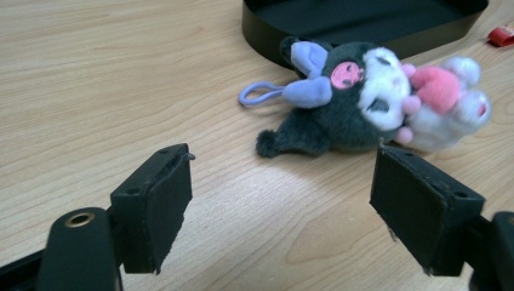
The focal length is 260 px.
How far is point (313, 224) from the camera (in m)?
0.142
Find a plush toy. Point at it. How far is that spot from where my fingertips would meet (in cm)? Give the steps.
Where the fingertips would meet: at (279, 163), depth ≈ 11.4 cm
Plush toy: at (350, 97), depth ≈ 14.9 cm
Ahead = object depth - fingertip depth = 14.9 - 11.4 = 3.5 cm
Right of the fingertips ≈ 4.3 cm
Down from the fingertips ≈ -3.5 cm
Distance = √(ahead² + right² + down²) = √(3.5² + 4.3² + (-3.5)²) = 6.6 cm
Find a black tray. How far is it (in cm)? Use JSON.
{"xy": [350, 23], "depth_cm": 28.4}
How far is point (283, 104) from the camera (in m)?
0.199
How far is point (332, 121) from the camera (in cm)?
15.1
